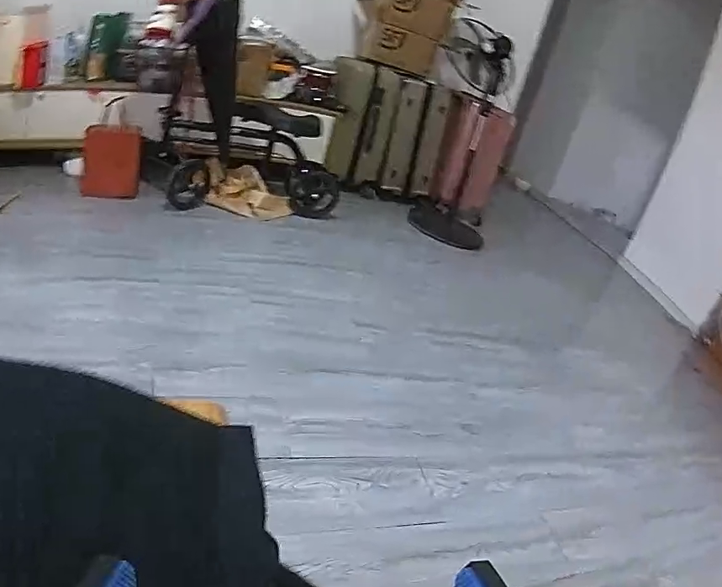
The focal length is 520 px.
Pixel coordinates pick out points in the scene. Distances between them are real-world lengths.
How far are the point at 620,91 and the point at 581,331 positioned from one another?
231.2cm

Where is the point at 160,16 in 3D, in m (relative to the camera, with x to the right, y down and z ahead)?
(-0.611, -0.983, 1.490)

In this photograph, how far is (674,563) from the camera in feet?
3.320

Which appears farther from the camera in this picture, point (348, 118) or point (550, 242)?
point (550, 242)

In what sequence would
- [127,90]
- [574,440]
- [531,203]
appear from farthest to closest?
[531,203] → [127,90] → [574,440]

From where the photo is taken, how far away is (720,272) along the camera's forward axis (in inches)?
94.16

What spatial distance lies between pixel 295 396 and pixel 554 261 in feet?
6.174

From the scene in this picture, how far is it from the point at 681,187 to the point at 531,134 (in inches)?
49.90

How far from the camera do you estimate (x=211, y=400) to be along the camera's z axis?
1.026 metres

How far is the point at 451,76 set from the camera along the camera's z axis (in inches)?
89.09

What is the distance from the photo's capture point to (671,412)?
1.669m

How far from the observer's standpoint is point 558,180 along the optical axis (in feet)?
11.742

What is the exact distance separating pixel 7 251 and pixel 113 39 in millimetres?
1036

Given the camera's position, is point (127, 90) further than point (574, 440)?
Yes

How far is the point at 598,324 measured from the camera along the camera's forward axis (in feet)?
6.849

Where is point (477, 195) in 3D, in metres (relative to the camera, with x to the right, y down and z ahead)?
(0.560, -0.485, 2.429)

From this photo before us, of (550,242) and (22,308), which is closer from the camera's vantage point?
(22,308)

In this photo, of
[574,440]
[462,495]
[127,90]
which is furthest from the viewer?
[127,90]

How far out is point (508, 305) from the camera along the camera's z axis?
1.888 meters

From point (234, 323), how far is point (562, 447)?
91.6 centimetres

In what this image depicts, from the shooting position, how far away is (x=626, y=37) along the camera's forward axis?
299.3 cm

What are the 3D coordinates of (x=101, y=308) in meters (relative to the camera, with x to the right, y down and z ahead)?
(-0.642, 0.013, 1.183)

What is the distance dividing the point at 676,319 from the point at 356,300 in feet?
7.126
